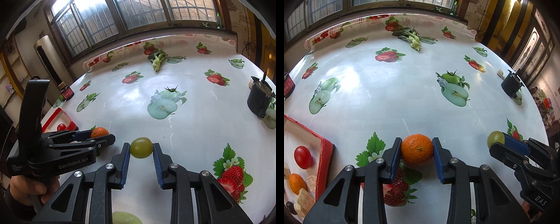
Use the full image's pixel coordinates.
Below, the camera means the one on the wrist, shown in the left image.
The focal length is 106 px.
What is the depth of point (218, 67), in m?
0.255
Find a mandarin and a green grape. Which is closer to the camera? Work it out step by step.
Mandarin: at (99, 131), depth ≈ 17.7 cm
Green grape: at (141, 147), depth ≈ 11.3 cm
Comparison: 11.3 < 17.7
Closer: green grape
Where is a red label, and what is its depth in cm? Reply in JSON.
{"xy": [66, 92], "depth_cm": 40.0}
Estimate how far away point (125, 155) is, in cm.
9.5
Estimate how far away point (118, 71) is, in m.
0.426
